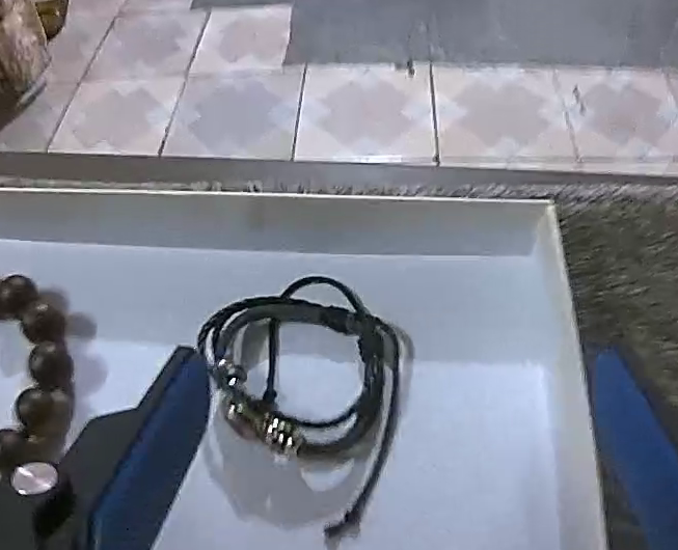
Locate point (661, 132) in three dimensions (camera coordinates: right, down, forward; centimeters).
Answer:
(74.5, -31.5, 131.9)

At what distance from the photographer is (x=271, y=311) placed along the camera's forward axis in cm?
24.2

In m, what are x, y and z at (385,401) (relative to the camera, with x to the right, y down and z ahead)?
(0.016, 0.045, 0.226)

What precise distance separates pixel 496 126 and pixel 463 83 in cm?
16.2

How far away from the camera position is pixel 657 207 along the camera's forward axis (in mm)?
266

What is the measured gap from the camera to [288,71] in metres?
1.511

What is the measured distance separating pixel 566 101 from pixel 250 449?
54.43 inches

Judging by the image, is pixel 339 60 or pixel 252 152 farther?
pixel 339 60

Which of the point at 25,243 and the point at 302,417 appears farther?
the point at 25,243

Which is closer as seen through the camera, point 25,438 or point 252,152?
point 25,438

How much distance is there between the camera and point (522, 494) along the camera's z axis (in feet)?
0.669

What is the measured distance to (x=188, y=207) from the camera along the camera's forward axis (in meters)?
0.249

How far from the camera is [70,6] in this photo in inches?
69.91

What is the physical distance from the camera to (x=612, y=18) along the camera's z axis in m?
1.576

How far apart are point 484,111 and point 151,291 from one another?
1256 millimetres

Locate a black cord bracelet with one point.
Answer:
(304, 381)

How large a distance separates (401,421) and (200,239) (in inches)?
4.34

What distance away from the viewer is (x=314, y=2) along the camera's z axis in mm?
1670
